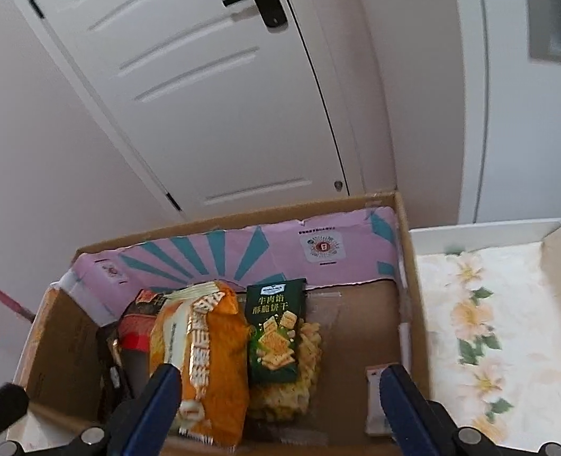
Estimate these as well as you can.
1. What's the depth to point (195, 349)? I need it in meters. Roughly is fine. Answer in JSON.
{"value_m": 0.18}
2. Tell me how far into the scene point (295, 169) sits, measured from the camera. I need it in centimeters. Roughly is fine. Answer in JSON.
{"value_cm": 126}
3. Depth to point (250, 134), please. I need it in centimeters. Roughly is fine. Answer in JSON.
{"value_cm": 115}
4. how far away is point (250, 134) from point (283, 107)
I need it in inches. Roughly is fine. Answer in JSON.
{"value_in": 7}
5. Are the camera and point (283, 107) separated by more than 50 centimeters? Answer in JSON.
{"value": true}
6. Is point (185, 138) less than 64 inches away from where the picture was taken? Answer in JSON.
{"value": true}
